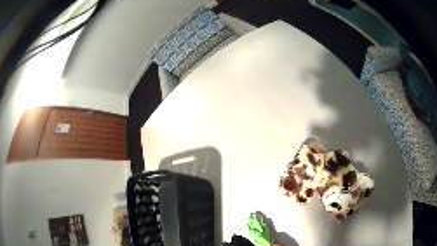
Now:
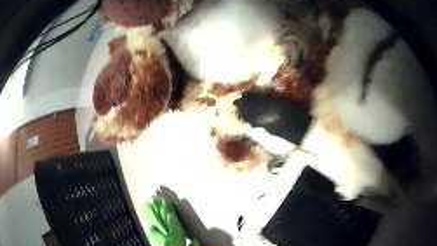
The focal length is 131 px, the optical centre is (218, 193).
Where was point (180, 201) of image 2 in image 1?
[266, 218]
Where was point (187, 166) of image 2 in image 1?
[276, 204]
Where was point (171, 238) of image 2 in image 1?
[266, 232]
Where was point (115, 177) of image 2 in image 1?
[212, 198]
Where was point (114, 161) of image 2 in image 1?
[212, 188]
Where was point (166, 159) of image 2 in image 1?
[265, 199]
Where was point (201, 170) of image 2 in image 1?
[282, 206]
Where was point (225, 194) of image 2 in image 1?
[290, 216]
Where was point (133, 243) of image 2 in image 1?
[210, 243]
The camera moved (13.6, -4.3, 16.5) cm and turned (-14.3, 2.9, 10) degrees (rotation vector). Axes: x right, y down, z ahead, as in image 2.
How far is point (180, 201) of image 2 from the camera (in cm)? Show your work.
Match in image 1: (266, 218)
Lens distortion: small
Without the rotation = (266, 218) rotated by (14.3, -2.9, -10) degrees = (259, 177)
Disparity in x = 259 - 180 = 79 px
Pixels from centre = 259 - 218 = 41 px
Depth = (focal length × move right - pixels from centre × move ahead) / disparity = (131 × 13.6 - 41 × 16.5) / 79 = (1781.6 - 676.5) / 79 = 1105.1 / 79 = 14.0 cm
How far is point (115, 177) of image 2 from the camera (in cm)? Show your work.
Match in image 1: (212, 198)
Lens distortion: too large to triangulate
Depth ≈ 18.8 cm
